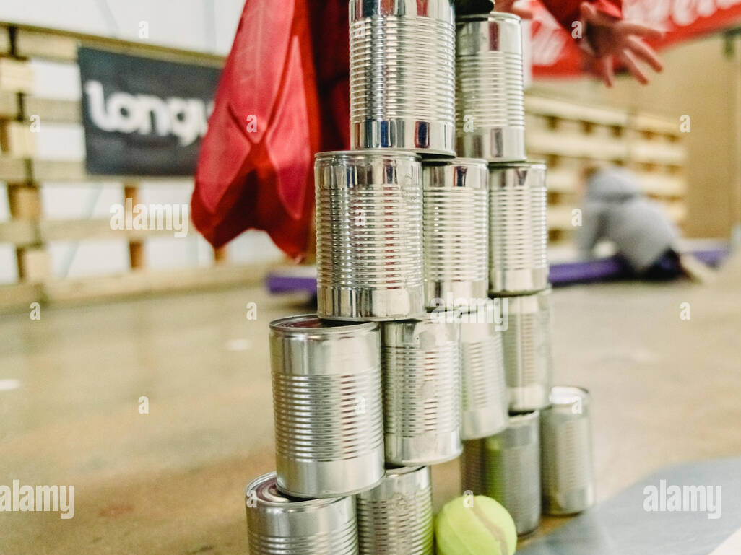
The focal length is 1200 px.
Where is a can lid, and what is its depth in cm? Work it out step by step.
Position in the image: (318, 325)
Edge pixels: (271, 325), (378, 327)
Span in pixels = sqrt((378 - 271)**2 + (327 - 325)**2) = 107 px
Actual span ~ 7.4 cm
Depth = focal length * actual span / span in pixels = 1200 * 7.4 / 107 = 83.0 cm
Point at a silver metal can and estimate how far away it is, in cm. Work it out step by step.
Position in the image: (326, 406)
Edge pixels: (318, 318), (331, 494)
Span in pixels = sqrt((331 - 318)**2 + (494 - 318)**2) = 176 px
Actual span ~ 12.1 cm
Depth = focal length * actual span / span in pixels = 1200 * 12.1 / 176 = 82.5 cm
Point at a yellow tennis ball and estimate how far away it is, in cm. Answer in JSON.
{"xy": [474, 537], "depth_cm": 86.9}
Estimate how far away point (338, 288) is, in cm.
84.0
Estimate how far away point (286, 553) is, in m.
0.820
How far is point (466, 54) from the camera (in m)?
0.911
